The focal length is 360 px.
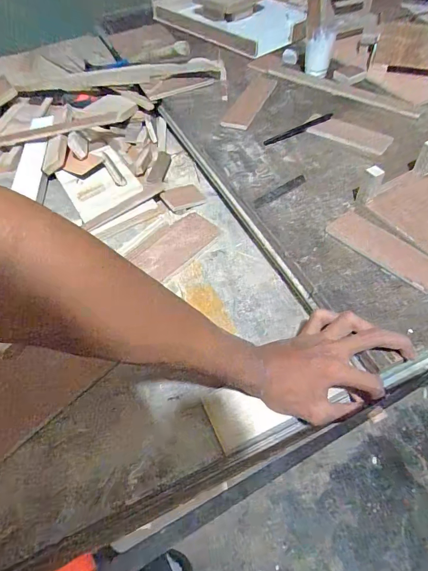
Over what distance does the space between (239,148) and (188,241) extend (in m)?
0.188

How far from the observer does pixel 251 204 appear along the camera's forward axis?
20.22 inches

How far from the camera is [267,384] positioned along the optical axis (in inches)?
13.84

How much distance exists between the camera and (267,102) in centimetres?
65.7

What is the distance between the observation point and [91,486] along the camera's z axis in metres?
0.360

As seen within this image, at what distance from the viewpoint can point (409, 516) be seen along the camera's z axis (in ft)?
3.190

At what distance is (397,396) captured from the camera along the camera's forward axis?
391mm

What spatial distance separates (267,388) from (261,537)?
862 millimetres

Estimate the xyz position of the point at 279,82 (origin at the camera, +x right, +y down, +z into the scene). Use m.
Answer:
(0.128, -0.398, 0.702)

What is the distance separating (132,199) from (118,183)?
6.3 centimetres

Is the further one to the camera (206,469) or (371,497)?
(371,497)

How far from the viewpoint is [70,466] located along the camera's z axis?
1.223ft

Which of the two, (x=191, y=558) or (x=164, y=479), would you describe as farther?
(x=191, y=558)

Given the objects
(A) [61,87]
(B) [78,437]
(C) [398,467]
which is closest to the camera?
(B) [78,437]

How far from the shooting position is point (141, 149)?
68.8 centimetres

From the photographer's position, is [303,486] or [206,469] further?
[303,486]

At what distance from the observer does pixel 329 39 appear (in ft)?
2.180

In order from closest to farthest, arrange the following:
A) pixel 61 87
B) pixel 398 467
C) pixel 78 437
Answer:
pixel 78 437, pixel 61 87, pixel 398 467

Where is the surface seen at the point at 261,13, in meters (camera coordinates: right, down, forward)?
(0.117, -0.673, 0.887)

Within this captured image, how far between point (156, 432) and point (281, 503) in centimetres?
82.6

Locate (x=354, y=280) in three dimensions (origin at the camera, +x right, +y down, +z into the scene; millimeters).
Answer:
(168, -6, 427)

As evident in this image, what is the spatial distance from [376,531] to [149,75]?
124.7 centimetres

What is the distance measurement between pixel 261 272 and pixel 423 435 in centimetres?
95.8
